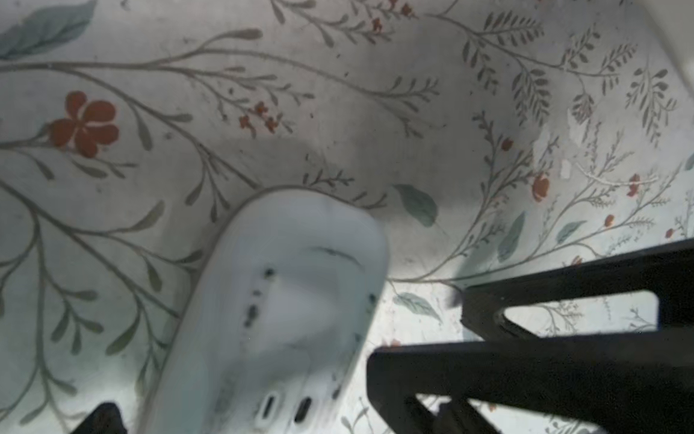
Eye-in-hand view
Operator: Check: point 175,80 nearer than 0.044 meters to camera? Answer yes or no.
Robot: no
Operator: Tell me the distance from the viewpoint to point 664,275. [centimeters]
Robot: 14.8 centimeters
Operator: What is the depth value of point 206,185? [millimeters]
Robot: 110 millimeters
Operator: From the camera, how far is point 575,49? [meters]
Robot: 0.193 meters
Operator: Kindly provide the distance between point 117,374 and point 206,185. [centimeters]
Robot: 5.6 centimeters
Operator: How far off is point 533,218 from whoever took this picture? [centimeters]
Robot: 20.3 centimeters
